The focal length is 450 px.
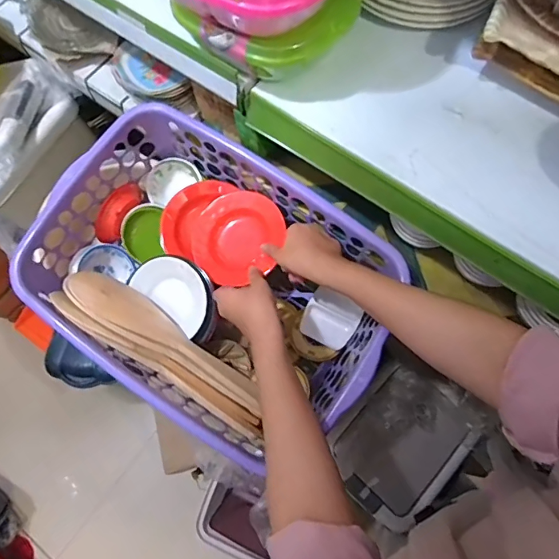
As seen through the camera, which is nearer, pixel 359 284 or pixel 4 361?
pixel 359 284

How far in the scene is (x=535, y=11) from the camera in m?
0.433

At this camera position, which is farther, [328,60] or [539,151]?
[328,60]

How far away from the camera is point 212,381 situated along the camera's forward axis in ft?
1.938

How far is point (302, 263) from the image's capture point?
1.784 ft

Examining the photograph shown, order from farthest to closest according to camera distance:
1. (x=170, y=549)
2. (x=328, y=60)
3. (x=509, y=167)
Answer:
1. (x=170, y=549)
2. (x=328, y=60)
3. (x=509, y=167)

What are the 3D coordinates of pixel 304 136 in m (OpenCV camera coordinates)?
(0.029, -0.165, 0.519)

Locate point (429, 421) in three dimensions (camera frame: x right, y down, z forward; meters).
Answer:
(0.243, 0.230, 0.731)

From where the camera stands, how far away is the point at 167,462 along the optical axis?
3.595ft

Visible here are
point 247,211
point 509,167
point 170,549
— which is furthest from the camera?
point 170,549

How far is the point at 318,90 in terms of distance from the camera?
0.559 m

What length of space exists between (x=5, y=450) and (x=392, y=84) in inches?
58.07

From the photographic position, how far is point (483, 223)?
459mm

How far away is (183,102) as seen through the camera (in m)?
0.666

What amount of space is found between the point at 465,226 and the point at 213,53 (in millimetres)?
334

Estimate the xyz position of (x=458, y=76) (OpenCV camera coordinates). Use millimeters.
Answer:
(208, -235, 522)

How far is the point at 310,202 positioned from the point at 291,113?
11.3cm

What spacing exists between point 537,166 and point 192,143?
44.2 centimetres

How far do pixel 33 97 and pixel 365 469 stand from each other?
2.618ft

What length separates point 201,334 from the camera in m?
0.629

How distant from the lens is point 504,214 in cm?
46.4

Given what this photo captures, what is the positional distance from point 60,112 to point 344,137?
529 mm

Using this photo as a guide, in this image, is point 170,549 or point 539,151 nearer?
point 539,151
